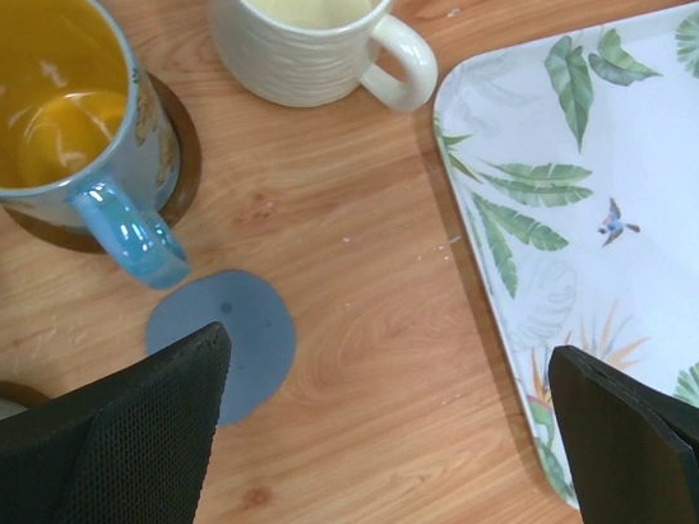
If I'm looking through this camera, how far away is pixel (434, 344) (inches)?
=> 13.6 inches
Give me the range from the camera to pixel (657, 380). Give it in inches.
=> 14.2 inches
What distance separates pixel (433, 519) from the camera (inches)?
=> 13.2 inches
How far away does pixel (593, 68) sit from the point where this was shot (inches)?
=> 14.7 inches
